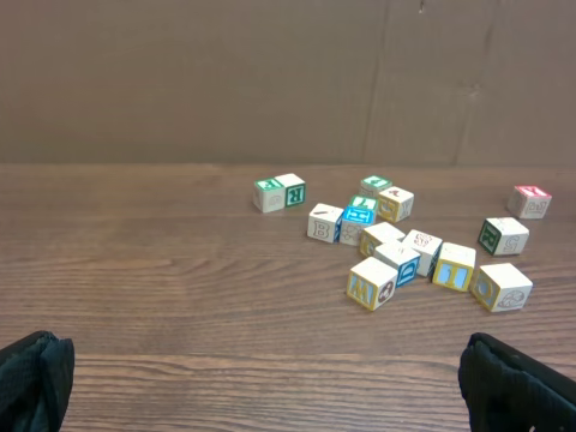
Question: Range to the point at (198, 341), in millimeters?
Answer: Roughly 305 millimeters.

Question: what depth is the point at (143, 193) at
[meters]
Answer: Roughly 0.516 meters.

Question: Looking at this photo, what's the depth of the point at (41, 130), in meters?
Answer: Roughly 0.614 meters.

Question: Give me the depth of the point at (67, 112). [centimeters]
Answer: Roughly 59.7 centimeters.

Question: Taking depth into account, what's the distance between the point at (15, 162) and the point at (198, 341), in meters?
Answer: Roughly 0.569 meters.

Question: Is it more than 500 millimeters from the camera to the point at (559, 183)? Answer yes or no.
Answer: Yes.

